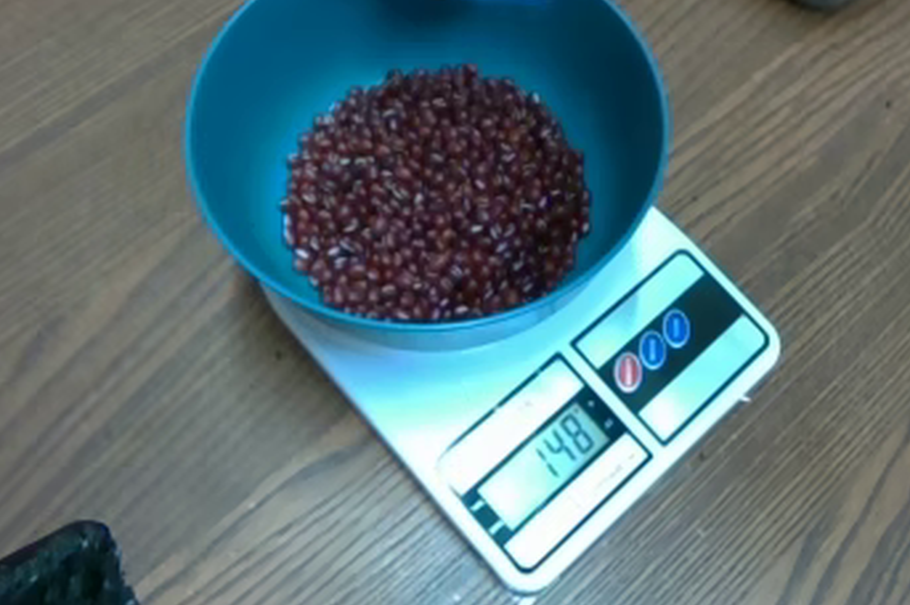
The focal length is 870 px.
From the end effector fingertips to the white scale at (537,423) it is 244 mm.
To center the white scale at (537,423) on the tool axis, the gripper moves 5 mm to the left and 131 mm down.
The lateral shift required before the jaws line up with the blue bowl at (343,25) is 84 mm to the left.
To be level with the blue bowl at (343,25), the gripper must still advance 287 mm.
